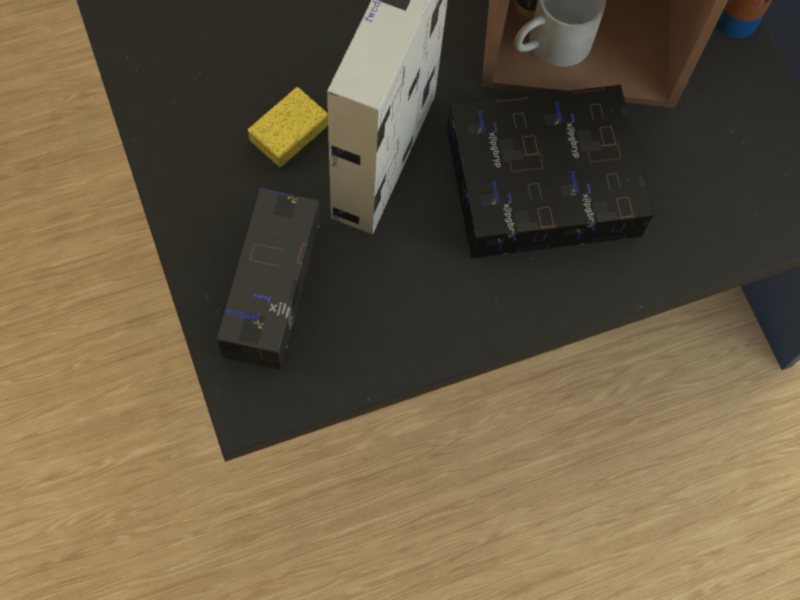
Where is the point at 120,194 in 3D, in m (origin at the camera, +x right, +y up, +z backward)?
(-0.499, 0.188, -2.196)

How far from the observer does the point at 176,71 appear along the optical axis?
1567mm

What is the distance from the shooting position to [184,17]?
5.235 feet

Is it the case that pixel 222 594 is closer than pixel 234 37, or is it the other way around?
pixel 234 37

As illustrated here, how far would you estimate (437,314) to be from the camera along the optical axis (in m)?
1.46

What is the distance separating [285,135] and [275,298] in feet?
0.75

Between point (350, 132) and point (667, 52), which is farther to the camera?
point (667, 52)

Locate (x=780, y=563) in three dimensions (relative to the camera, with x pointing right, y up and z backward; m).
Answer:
(0.621, -0.430, -2.008)

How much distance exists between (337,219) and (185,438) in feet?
2.28

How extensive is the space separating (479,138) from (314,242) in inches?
9.24

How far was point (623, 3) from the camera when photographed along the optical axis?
1.62m

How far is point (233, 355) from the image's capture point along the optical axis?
4.643ft

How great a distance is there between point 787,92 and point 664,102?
6.57 inches

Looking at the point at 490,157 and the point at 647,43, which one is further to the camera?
the point at 647,43

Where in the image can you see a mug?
(560, 36)

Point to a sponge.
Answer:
[288, 128]

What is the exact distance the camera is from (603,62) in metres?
1.58

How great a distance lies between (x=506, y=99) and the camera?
149.8cm

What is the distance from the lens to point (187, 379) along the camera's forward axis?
207.8 centimetres
